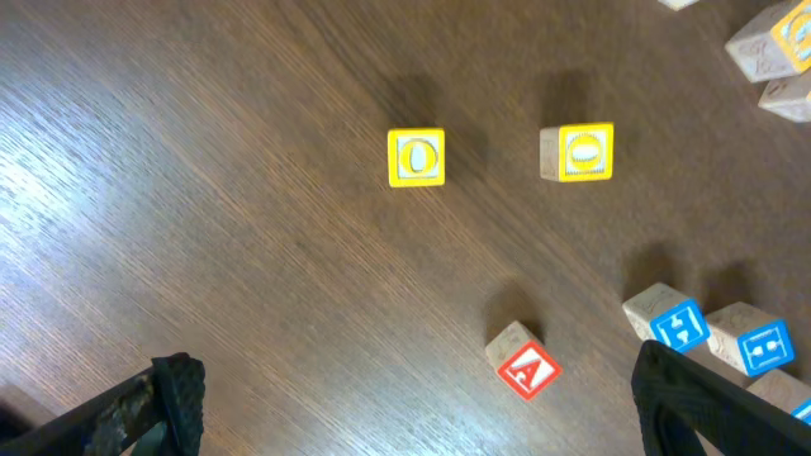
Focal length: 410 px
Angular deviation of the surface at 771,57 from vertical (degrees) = 0
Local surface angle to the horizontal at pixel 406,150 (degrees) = 4
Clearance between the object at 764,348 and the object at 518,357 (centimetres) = 11.0
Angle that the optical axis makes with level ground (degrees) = 79
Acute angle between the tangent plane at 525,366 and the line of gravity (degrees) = 88
